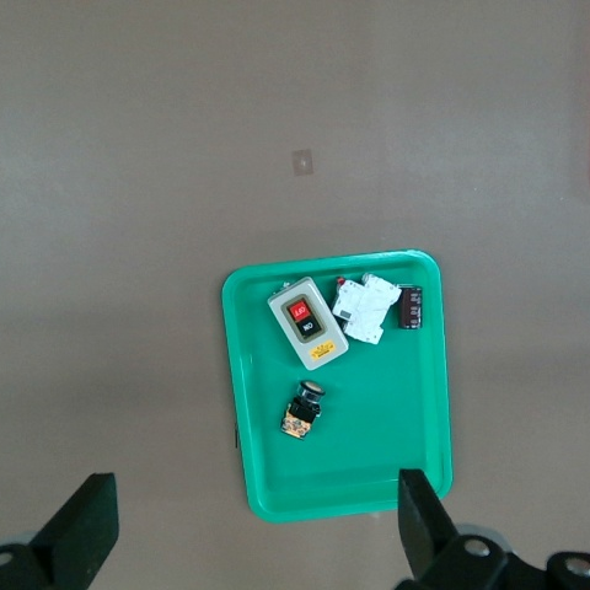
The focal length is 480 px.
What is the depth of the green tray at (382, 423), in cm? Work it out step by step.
True size ~ 32.8 cm
Edges: (328, 258), (356, 512)
Size in the image = sqrt((356 - 328)**2 + (512 - 258)**2) = 256 px
Distance from the camera = focal length * true size / size in the image = 480 * 32.8 / 256 = 61.5 cm
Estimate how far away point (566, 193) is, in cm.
58.9
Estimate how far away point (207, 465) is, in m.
0.626
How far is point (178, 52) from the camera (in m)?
0.553
